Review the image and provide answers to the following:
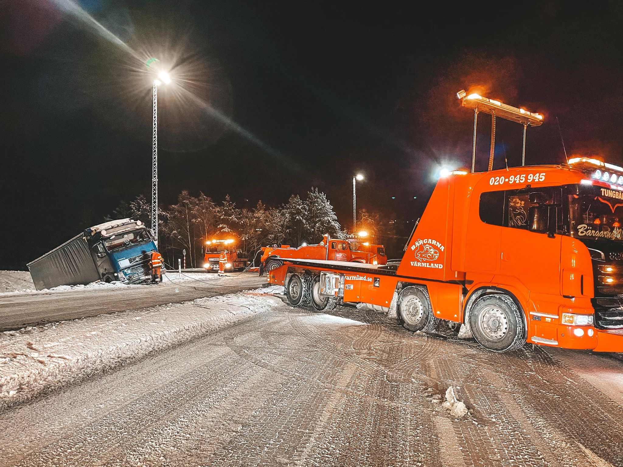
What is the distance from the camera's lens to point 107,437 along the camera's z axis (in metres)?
3.47

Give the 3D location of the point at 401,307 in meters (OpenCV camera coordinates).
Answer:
(2.05, 1.67, 8.41)

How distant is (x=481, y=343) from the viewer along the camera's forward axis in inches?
266

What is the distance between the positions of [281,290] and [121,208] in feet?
179

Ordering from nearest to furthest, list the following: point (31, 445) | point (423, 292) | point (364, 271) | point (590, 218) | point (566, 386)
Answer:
point (31, 445) < point (566, 386) < point (590, 218) < point (423, 292) < point (364, 271)

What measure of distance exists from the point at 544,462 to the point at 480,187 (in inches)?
203

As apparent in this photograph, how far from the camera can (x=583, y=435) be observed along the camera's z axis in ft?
12.0

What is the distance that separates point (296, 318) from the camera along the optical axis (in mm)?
9703

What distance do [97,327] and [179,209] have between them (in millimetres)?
49080

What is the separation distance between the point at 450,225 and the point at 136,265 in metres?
15.3

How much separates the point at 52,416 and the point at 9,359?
6.61 feet

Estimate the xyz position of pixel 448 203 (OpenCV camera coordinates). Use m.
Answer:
(2.84, -0.63, 7.68)

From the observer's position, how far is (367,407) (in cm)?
421

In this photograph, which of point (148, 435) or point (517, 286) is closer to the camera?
point (148, 435)

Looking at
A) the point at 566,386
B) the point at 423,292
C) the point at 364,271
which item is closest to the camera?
the point at 566,386

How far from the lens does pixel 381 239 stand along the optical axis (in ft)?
201

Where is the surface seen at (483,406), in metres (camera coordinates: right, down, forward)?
(1.98, 1.99, 4.29)

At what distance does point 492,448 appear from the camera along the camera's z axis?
11.1 ft

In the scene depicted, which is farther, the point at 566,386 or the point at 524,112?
the point at 524,112

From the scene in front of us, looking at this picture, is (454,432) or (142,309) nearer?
(454,432)

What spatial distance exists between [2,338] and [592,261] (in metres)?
9.76

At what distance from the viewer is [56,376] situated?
511cm

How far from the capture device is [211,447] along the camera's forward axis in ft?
10.9
